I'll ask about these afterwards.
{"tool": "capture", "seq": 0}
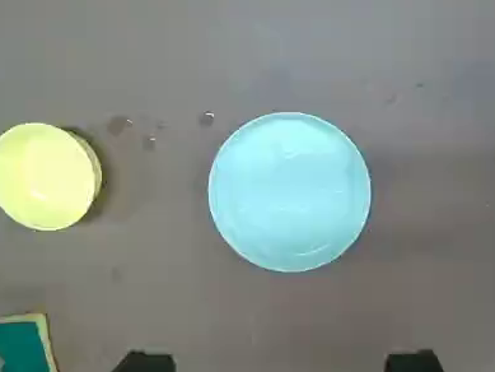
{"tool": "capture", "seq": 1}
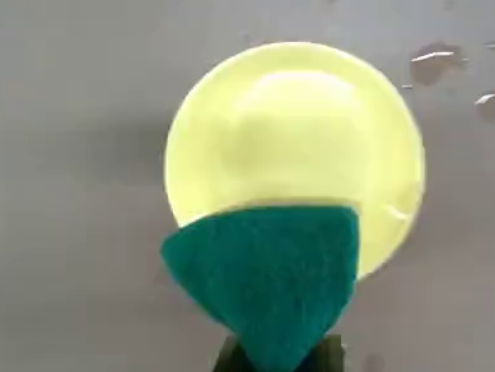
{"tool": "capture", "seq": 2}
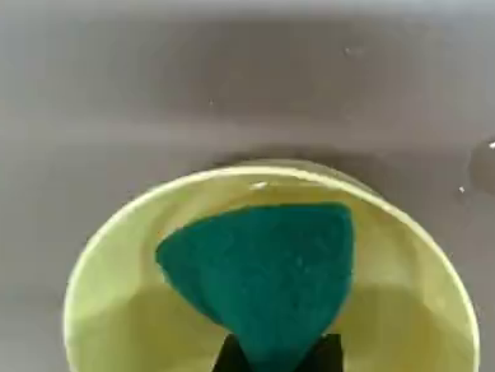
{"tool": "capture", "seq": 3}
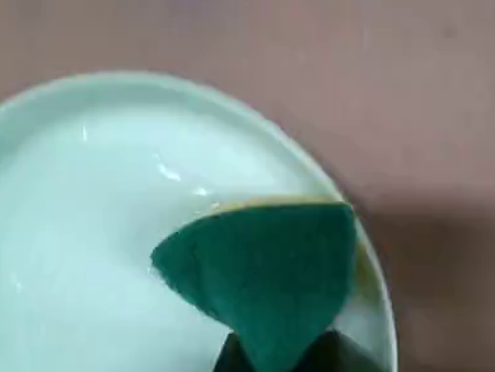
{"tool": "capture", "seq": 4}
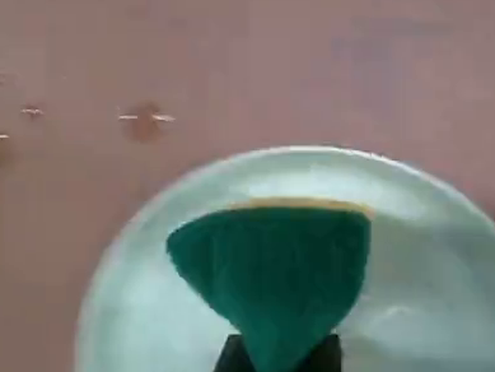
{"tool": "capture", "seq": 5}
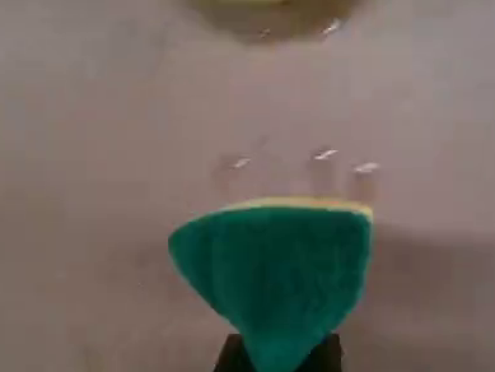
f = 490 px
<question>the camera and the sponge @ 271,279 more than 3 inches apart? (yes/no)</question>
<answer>yes</answer>
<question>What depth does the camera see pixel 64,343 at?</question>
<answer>10.8 inches</answer>
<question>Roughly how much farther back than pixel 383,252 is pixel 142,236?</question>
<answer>1.4 inches</answer>
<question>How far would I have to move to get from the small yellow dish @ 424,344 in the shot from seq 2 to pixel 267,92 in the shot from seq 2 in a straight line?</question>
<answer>3.8 inches</answer>
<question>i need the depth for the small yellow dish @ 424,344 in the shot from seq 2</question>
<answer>6.0 inches</answer>
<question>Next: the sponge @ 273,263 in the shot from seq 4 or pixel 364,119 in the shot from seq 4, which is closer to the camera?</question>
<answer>the sponge @ 273,263 in the shot from seq 4</answer>
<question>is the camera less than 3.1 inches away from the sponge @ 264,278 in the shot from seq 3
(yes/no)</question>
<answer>no</answer>
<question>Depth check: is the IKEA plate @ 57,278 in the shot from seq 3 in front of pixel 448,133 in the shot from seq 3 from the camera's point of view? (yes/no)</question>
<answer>no</answer>
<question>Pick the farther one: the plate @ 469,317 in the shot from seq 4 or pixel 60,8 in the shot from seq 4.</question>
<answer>pixel 60,8 in the shot from seq 4</answer>
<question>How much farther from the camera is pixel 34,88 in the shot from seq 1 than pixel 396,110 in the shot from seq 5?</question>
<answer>2.5 inches</answer>
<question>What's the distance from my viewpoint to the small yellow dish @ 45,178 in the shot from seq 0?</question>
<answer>23.8 inches</answer>
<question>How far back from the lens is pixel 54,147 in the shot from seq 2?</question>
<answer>7.1 inches</answer>
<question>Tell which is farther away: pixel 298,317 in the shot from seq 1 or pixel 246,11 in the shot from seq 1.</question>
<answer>pixel 246,11 in the shot from seq 1</answer>
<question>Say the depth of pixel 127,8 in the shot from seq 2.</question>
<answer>6.3 inches</answer>
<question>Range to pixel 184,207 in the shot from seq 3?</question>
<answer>6.9 inches</answer>
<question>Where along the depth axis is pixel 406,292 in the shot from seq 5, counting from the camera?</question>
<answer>8.6 inches</answer>
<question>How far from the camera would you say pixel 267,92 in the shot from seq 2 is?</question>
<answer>6.3 inches</answer>
